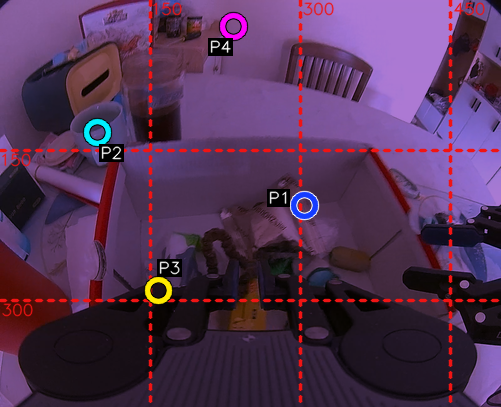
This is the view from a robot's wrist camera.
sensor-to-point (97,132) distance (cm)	24.4
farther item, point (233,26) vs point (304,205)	point (233,26)
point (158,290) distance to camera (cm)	8.6
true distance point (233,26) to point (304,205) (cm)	108.0
